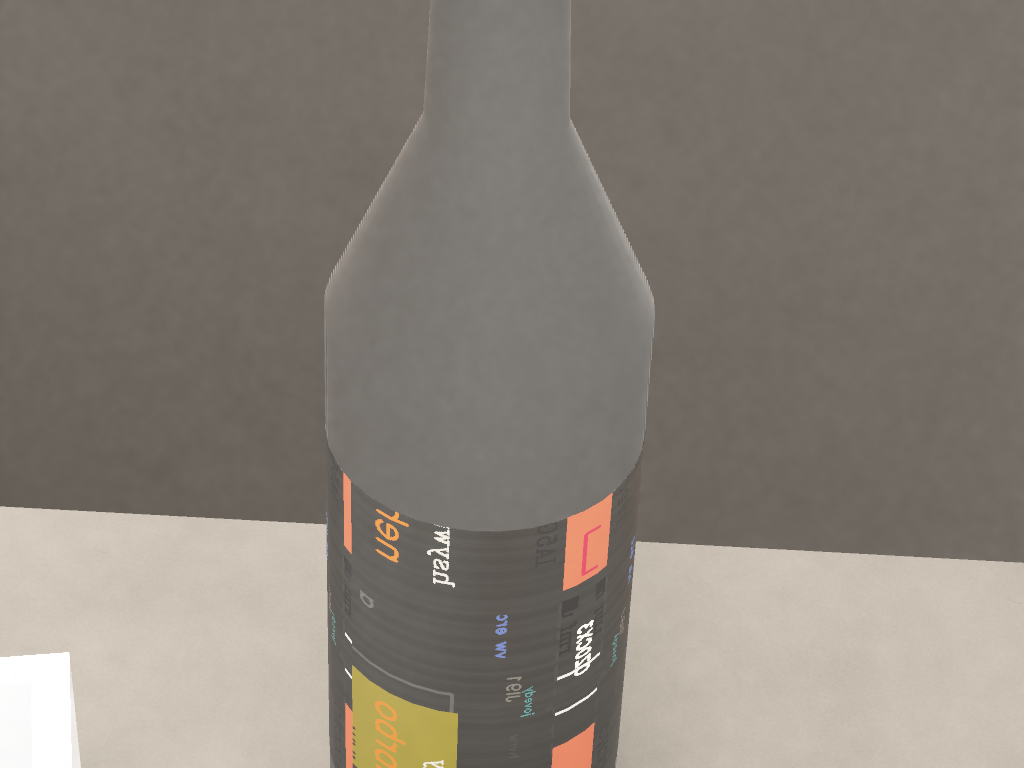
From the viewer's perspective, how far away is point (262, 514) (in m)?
1.22

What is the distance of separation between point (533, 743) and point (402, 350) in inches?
4.85

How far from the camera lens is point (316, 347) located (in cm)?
115.3

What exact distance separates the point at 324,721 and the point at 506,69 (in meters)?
0.27

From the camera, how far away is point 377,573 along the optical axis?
642mm

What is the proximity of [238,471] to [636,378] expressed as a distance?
23.73 inches

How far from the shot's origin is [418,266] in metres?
0.59

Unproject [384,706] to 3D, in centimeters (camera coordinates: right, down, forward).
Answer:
(-3.1, 7.9, 66.9)

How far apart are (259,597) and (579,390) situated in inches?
9.39

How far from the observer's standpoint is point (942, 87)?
105.5cm

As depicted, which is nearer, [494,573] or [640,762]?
[494,573]

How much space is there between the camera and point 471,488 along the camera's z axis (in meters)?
0.61

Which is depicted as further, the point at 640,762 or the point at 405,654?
the point at 640,762

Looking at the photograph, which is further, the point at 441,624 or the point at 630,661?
the point at 630,661

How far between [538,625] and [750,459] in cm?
54.8

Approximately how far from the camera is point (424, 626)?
644 millimetres

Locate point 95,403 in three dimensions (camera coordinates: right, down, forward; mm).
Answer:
(-180, 8, 1179)

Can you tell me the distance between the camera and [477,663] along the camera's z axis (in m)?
0.65

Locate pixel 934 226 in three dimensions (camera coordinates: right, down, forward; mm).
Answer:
(170, -63, 1098)

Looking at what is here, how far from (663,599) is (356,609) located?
0.18 meters

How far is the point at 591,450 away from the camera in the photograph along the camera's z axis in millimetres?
616
